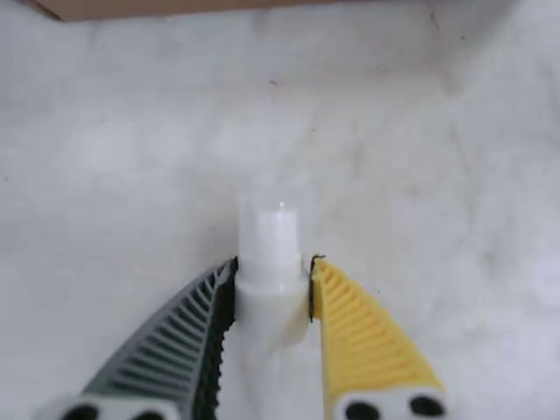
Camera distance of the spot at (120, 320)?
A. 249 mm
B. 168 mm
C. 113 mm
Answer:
B
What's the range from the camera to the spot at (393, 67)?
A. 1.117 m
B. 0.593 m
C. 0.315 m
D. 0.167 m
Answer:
D
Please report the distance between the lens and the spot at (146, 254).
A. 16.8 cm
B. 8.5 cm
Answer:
A
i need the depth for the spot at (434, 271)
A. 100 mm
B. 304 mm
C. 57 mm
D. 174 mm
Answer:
D
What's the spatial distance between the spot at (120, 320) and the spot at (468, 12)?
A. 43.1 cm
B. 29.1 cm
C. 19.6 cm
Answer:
C
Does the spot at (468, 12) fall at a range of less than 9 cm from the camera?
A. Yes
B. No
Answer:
B
